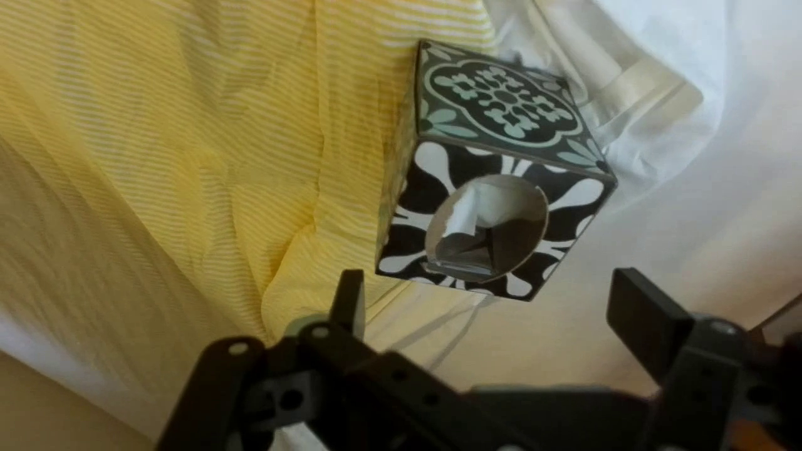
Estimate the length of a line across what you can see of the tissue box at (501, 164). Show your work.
Real span ≈ 16.3 cm
Endpoints: (467, 289), (529, 67)
Span in the image = √((529 - 467)² + (289 - 67)²) = 230 px
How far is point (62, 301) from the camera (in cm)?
100.7
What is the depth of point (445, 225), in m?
0.266
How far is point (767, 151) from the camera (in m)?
0.315
